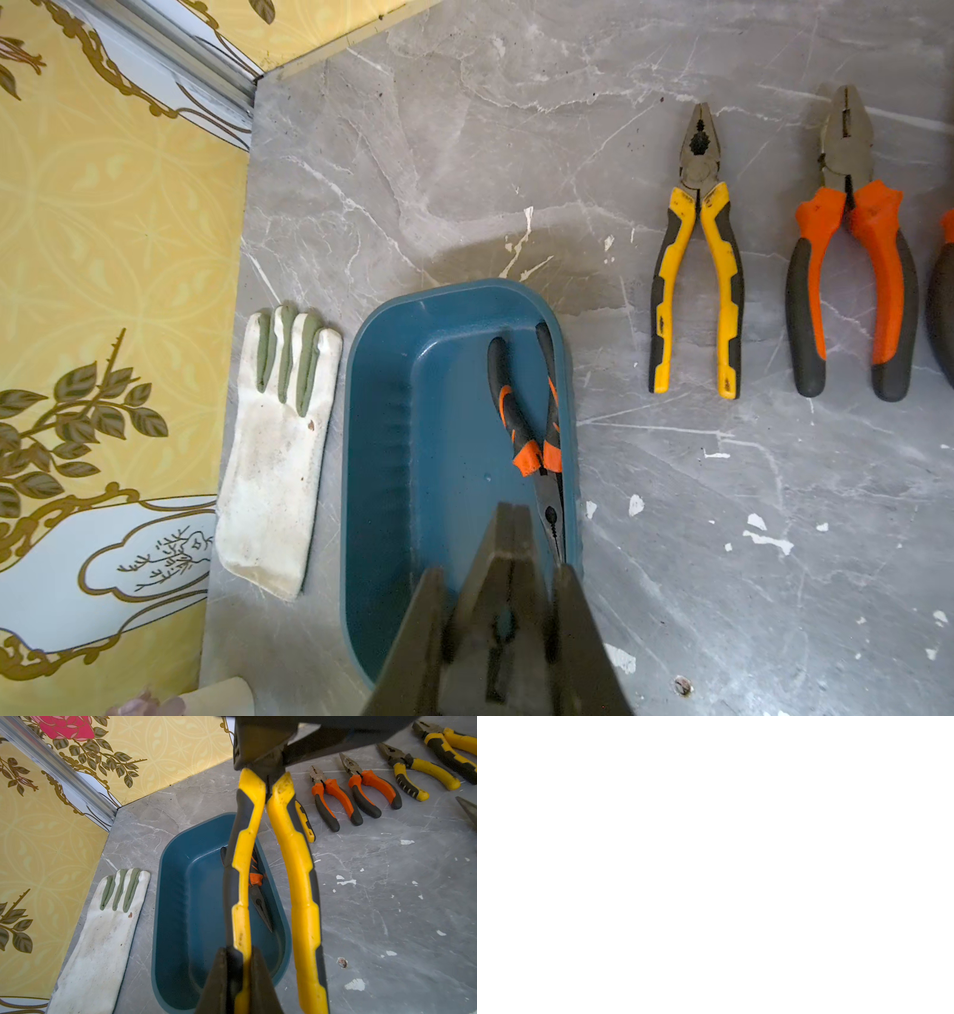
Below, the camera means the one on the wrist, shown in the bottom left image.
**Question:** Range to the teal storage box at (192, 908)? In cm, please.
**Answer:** 31.2 cm

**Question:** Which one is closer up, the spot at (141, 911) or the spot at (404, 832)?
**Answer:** The spot at (404, 832)

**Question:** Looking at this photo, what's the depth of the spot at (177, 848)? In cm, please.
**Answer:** 32.8 cm

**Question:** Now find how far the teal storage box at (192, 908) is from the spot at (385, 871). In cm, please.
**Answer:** 28.9 cm

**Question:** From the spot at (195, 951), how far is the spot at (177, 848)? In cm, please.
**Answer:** 16.4 cm

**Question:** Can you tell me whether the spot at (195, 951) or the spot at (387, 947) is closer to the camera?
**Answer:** The spot at (387, 947)

